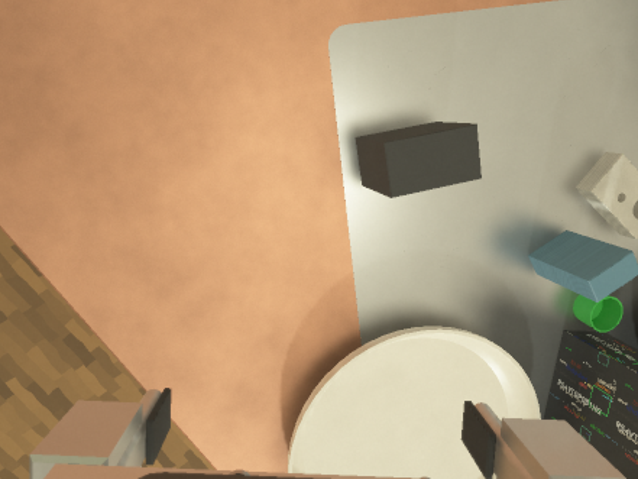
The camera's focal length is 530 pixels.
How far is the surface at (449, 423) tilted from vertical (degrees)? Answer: 90
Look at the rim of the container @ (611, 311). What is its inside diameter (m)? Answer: 0.03
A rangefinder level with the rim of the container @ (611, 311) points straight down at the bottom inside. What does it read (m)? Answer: 0.02
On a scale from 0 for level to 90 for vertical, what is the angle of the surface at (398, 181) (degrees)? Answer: 1
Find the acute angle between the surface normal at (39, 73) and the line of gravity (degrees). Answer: 0
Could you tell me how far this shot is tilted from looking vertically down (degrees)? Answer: 20
